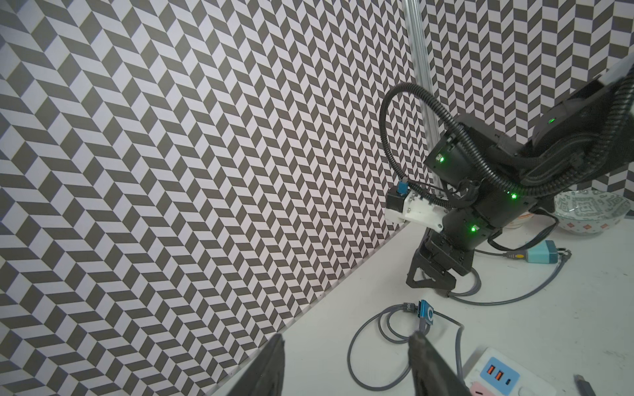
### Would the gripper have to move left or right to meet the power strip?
right

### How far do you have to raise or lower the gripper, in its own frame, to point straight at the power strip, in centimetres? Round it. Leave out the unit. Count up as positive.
-23

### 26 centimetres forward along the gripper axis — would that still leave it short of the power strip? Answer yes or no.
no

